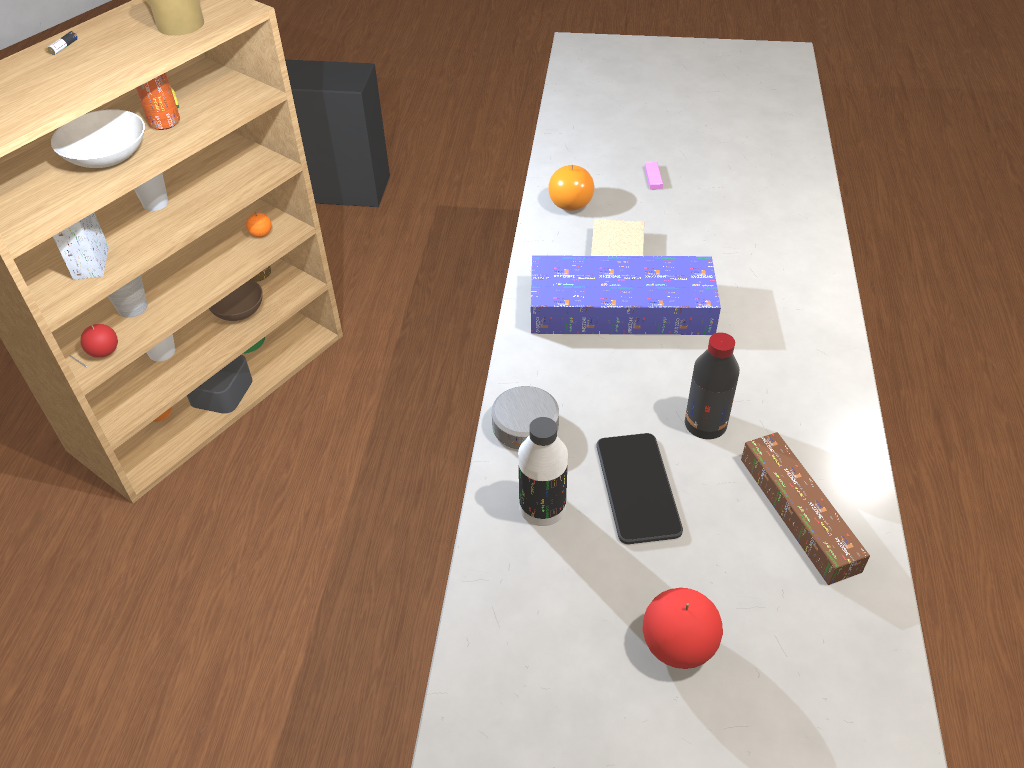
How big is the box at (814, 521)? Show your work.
Physical span ≈ 19.2 cm
Edge pixels: (757, 439), (852, 575)
Span in the image = √((852 - 757)² + (575 - 439)²) = 166 px
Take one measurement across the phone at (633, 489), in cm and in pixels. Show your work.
Physical span ≈ 7.6 cm
Edge pixels: (608, 495), (668, 481)
Span in the image = √((668 - 608)² + (495 - 481)²) = 62 px
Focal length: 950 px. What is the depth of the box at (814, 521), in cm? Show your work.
Depth = focal length · physical span / span in the image = 950 · 19.2 / 166 = 109.9 cm
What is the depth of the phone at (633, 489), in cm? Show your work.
Depth = focal length · physical span / span in the image = 950 · 7.6 / 62 = 116.5 cm
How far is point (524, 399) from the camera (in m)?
1.195
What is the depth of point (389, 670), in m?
1.939
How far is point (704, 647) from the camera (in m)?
0.937
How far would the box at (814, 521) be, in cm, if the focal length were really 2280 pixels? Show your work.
Depth = focal length · physical span / span in the image = 2280 · 19.2 / 166 = 263.7 cm
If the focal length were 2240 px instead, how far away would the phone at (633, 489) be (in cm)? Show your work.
Depth = focal length · physical span / span in the image = 2240 · 7.6 / 62 = 274.6 cm
